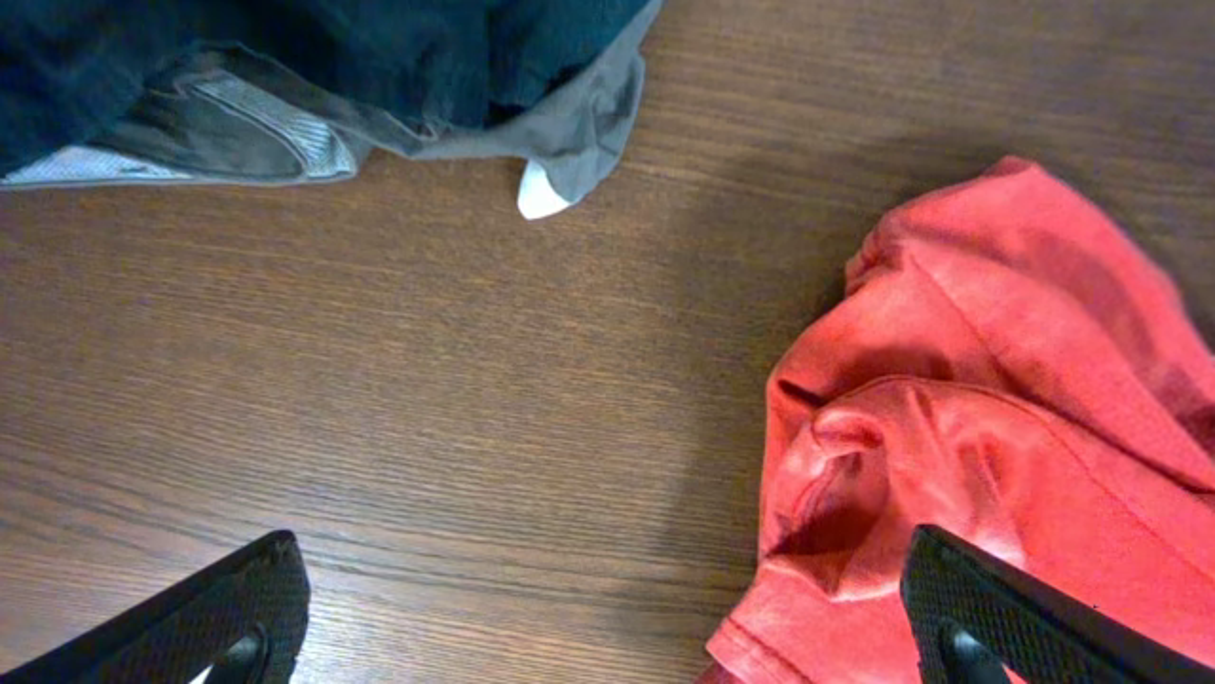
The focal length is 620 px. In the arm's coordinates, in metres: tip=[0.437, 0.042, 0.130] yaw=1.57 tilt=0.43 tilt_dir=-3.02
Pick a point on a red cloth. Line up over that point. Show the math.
Red cloth: at (993, 392)
Going straight down, the gripper lands at: (625, 423)
Offset right in the picture ≈ 0.110 m
Offset up in the picture ≈ 0.018 m
Picture right, in the arm's axes = (cos(yaw), sin(yaw)) = (cos(1.57), sin(1.57)) = (0.001, 1.000)
Picture up, in the arm's axes = (-sin(yaw), cos(yaw)) = (-1.000, 0.001)
Move = offset right × picture right + offset up × picture up = 0.110 × (0.001, 1.000) + 0.018 × (-1.000, 0.001) = (-0.018, 0.110) m
Goal = tip + move = (0.437, 0.042) + (-0.018, 0.110) = (0.419, 0.152) m
Distance to move = √((-0.018)² + 0.110²) = 0.111 m
Lined up before the move (within 0.02 m)? 0.111 ≥ 0.02, so no
